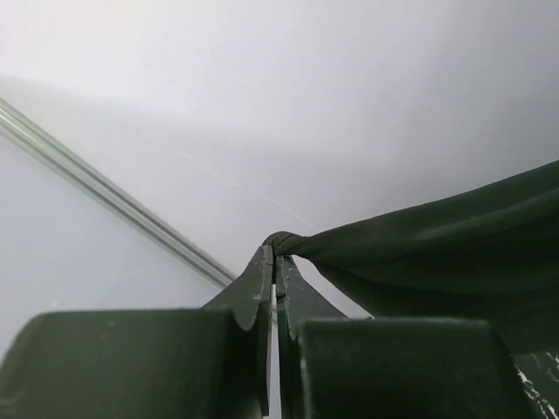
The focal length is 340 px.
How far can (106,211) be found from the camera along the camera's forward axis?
59.5 centimetres

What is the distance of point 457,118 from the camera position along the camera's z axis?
53.5cm

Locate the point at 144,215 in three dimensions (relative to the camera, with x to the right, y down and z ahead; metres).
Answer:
(-0.254, 0.005, 0.632)

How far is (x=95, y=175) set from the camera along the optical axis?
590 millimetres

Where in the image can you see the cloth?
[437, 253]

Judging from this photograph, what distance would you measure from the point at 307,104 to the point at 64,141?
1.330 feet

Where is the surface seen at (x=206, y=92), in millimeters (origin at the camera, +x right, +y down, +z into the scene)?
(-112, -183, 515)

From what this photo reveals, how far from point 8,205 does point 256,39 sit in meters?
0.42

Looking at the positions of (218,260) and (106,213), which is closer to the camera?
(106,213)

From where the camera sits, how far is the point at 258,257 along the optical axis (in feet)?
0.42

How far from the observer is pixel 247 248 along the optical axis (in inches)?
27.25

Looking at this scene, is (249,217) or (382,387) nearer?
(382,387)

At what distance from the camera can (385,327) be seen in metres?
0.03

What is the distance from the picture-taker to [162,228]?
2.121 ft

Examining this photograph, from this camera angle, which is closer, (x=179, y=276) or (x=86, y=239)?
(x=86, y=239)

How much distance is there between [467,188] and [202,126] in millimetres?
478

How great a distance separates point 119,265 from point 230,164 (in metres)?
0.25

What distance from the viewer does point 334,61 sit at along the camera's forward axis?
48.8 cm
